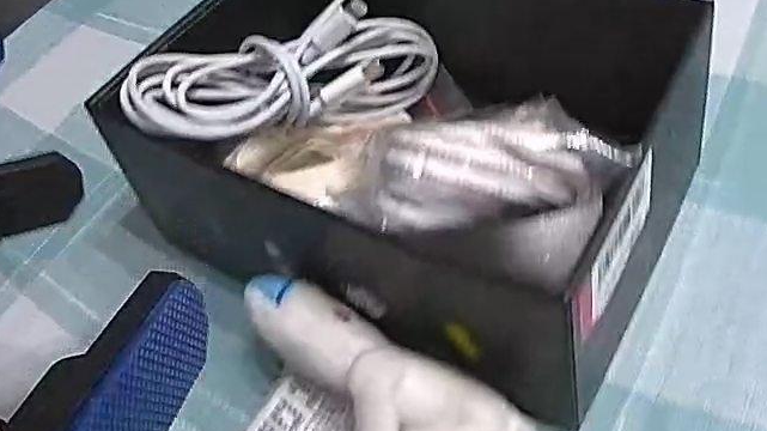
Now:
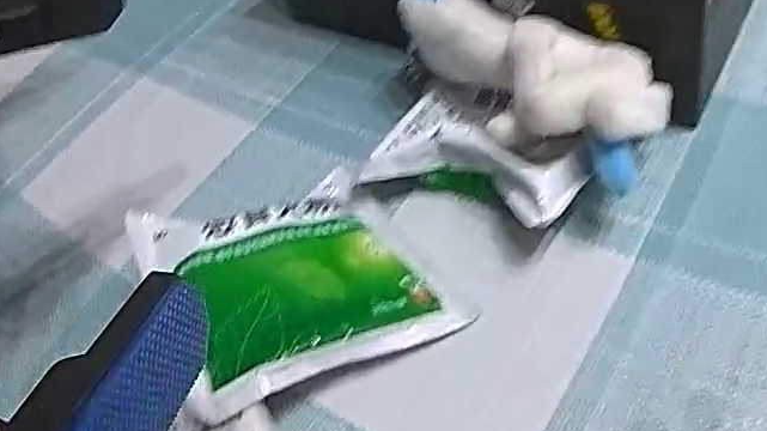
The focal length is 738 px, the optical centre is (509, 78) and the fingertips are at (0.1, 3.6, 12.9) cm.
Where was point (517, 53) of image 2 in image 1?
[356, 400]
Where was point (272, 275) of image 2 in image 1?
out of view
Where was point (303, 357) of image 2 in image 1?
out of view
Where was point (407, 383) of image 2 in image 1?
out of view
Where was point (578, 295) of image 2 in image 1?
out of view
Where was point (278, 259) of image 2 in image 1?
out of view
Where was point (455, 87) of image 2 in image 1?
[310, 385]
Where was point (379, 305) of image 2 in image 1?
out of view
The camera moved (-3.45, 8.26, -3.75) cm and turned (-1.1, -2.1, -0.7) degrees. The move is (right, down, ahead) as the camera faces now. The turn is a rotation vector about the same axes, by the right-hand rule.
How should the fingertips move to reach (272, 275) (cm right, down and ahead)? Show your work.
Same point in image 1: out of view, so can't triangulate
Depth by eye ≈ 17.8 cm
Right of the camera ≈ -6.1 cm
Down from the camera ≈ 5.1 cm
From the fingertips = (right, down, depth) − fingertips = (-6.1, 5.1, 17.8) − (0.1, 3.6, 12.9) = (-6.2, 1.5, 4.9) cm
Would closing now pinch that exact spot? no
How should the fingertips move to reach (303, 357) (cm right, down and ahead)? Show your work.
Same point in image 1: out of view, so can't triangulate
Depth by eye ≈ 16.7 cm
Right of the camera ≈ -5.1 cm
Down from the camera ≈ 6.8 cm
From the fingertips = (right, down, depth) − fingertips = (-5.1, 6.8, 16.7) − (0.1, 3.6, 12.9) = (-5.2, 3.2, 3.8) cm
Would closing now pinch that exact spot? no
